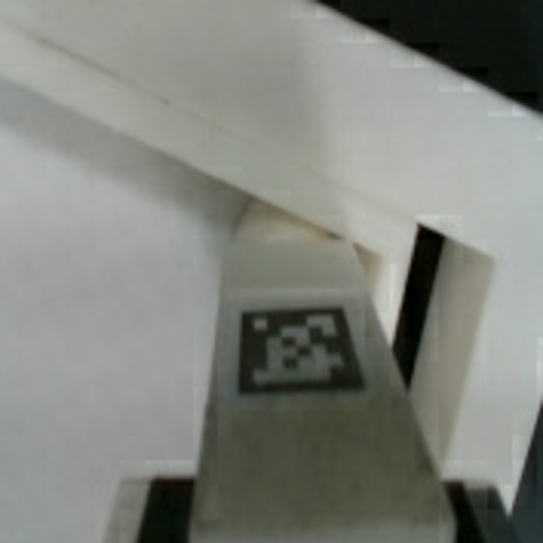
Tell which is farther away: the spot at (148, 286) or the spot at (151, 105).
The spot at (148, 286)
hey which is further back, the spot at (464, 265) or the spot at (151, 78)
The spot at (464, 265)
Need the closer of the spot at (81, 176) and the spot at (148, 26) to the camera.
The spot at (148, 26)
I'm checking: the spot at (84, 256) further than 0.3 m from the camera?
Nope
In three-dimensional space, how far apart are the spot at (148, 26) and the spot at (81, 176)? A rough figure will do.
Approx. 0.04 m
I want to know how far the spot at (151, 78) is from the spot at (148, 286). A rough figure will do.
Approx. 0.04 m
